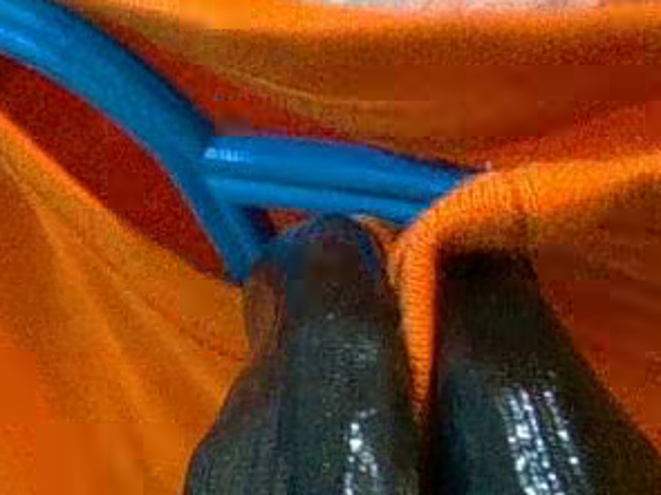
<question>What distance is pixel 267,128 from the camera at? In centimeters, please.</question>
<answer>It's roughly 10 cm from the lens.</answer>
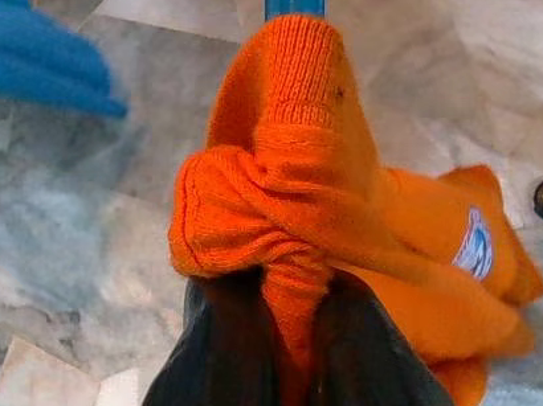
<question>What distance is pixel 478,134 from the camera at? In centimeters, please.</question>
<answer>It's roughly 77 cm from the lens.</answer>
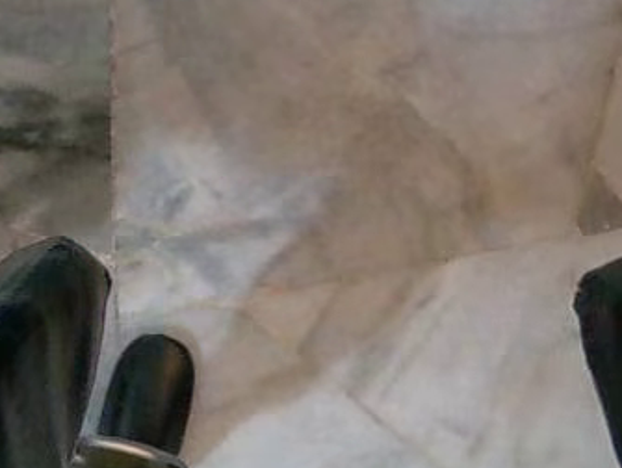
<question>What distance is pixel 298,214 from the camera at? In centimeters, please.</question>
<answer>It's roughly 65 cm from the lens.</answer>
